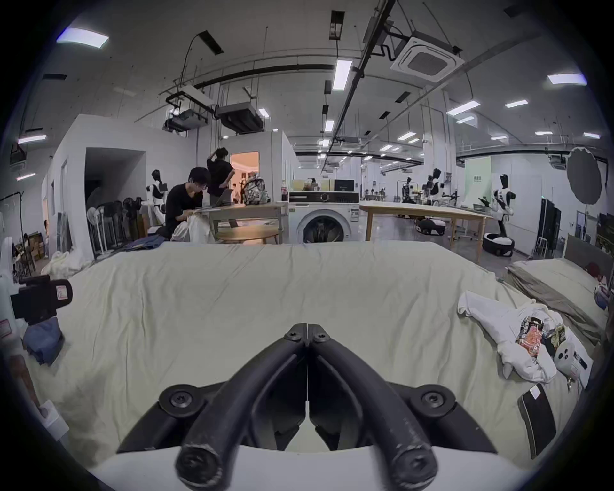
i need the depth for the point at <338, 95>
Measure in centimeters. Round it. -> approximately 581 centimeters
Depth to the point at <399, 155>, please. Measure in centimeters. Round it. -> approximately 699 centimeters
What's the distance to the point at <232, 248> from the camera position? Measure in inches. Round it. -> approximately 35 inches
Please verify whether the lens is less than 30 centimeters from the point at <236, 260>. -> no
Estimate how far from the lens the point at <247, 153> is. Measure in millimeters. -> approximately 5855 millimeters
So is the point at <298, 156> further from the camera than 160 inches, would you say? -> yes
